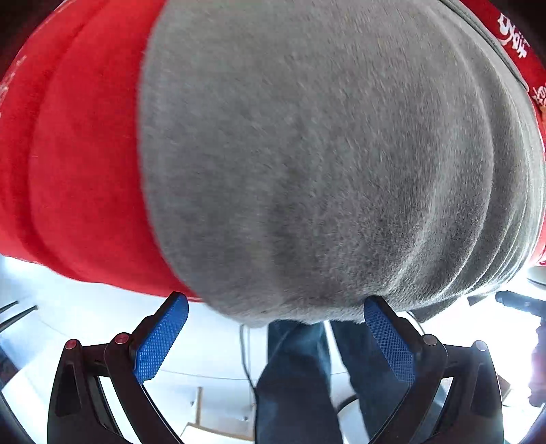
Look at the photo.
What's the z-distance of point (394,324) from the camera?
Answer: It's about 0.073 m away.
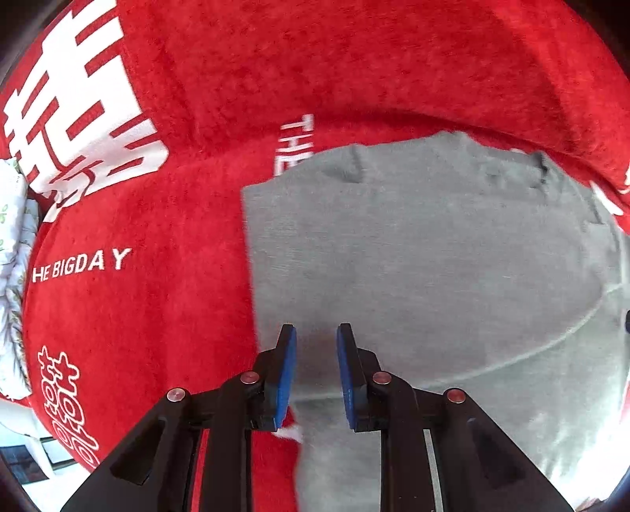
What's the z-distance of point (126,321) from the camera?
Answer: It's about 0.192 m away.
